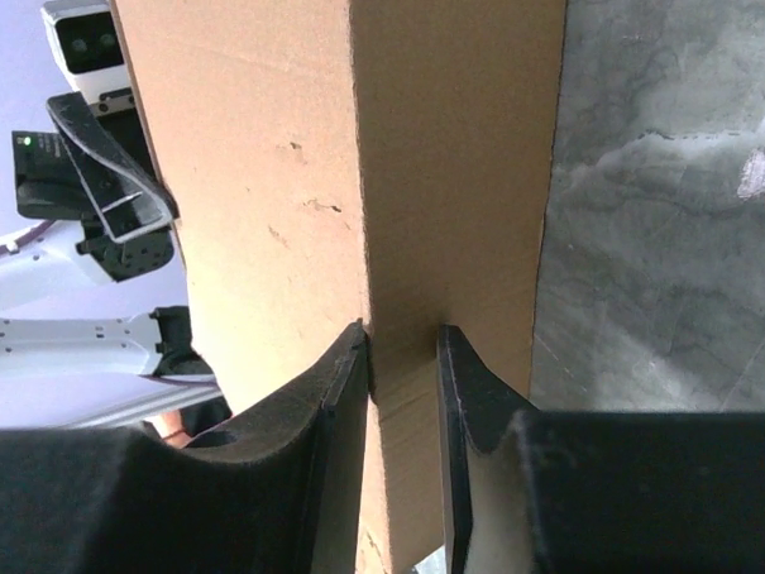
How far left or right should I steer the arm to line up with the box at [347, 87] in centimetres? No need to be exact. Left: 1 centimetre.
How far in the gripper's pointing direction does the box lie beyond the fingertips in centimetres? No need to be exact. 2 centimetres.
